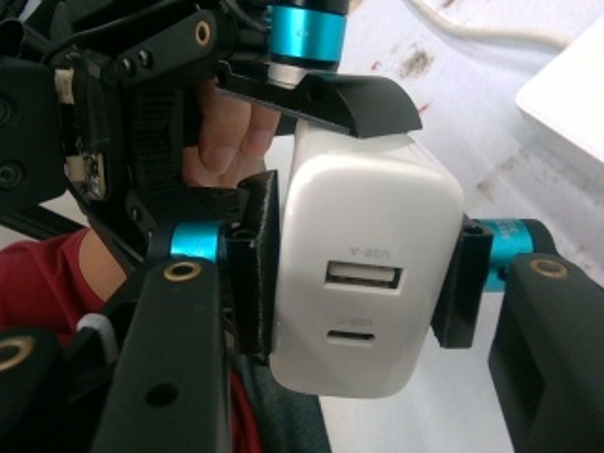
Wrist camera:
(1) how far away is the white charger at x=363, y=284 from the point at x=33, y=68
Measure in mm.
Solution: 119mm.
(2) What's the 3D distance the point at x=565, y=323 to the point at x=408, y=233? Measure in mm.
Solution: 27mm.
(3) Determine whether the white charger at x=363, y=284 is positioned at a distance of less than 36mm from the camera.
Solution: No.
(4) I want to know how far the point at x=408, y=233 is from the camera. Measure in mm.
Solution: 69mm.
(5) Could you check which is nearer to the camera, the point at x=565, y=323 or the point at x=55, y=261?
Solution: The point at x=565, y=323.
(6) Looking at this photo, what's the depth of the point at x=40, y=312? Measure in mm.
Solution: 355mm.
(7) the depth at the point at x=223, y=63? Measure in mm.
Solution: 91mm.
